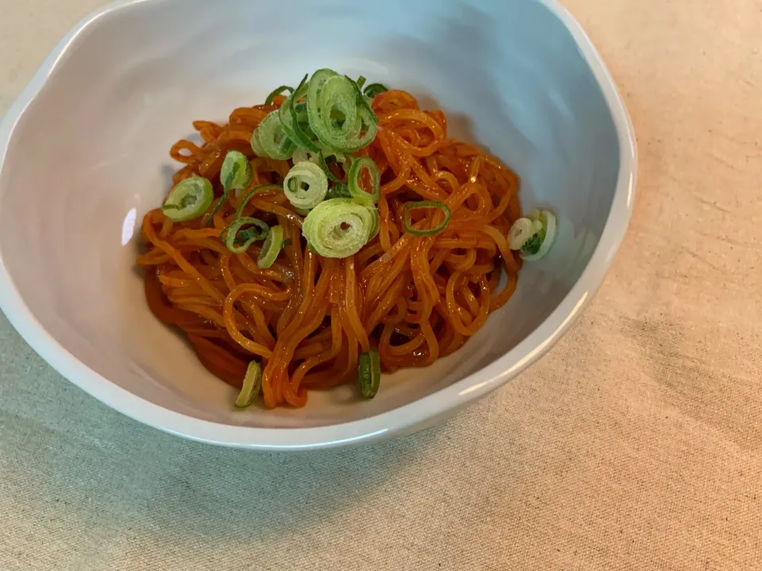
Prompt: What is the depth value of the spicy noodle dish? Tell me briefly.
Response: Depth: 254 millimeters.

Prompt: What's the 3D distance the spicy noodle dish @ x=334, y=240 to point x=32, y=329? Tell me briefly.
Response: Roughly 85 millimeters in a straight line.

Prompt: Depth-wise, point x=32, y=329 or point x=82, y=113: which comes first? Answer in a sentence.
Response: Point x=32, y=329 is closer to the camera.

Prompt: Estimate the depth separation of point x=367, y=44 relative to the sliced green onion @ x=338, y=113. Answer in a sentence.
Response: My estimate is 49 millimeters.

